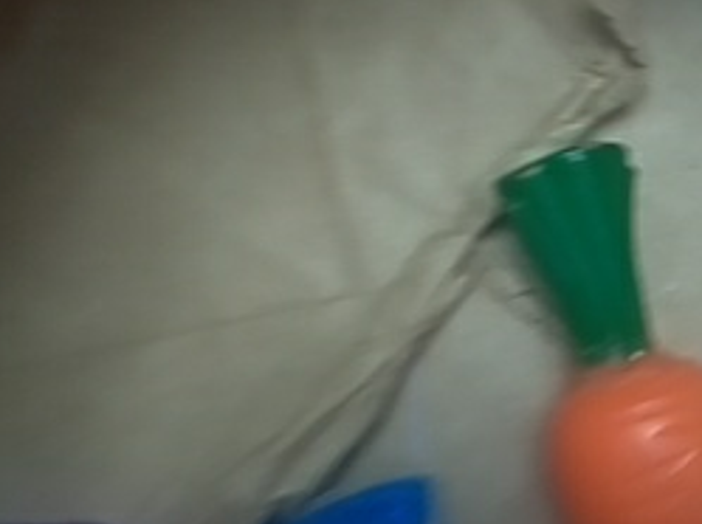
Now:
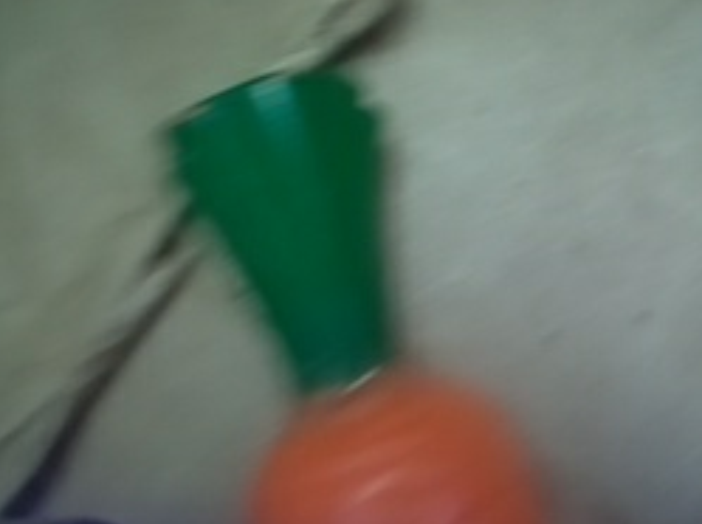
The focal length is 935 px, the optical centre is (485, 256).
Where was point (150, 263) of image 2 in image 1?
[455, 270]
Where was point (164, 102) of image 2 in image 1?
[460, 154]
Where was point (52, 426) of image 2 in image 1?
[376, 386]
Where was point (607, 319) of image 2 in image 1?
out of view
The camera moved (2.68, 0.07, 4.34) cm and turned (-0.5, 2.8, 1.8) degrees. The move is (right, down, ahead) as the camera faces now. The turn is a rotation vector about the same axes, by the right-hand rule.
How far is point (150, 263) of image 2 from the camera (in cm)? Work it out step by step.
In image 1: (455, 270)
Lens distortion: small
Corrected for the turn = (455, 270) rotated by (0.5, -2.8, -1.8) degrees = (409, 264)
Disparity in x = 409 - 150 = 259 px
Pixels from centre = 409 - 485 = -76 px
Depth = (focal length · move right - pixels from centre · move ahead) / disparity = (935 · 2.68 - (-76) · 4.34) / 259 = (2505.8 - (-329.84)) / 259 = 2835.64 / 259 = 10.9 cm
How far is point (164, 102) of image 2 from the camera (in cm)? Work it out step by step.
In image 1: (460, 154)
Lens distortion: small
Corrected for the turn = (460, 154) rotated by (0.5, -2.8, -1.8) degrees = (411, 147)
Disparity in x = 411 - 164 = 247 px
Pixels from centre = 411 - 485 = -74 px
Depth = (focal length · move right - pixels from centre · move ahead) / disparity = (935 · 2.68 - (-74) · 4.34) / 247 = (2505.8 - (-321.16)) / 247 = 2826.96 / 247 = 11.4 cm
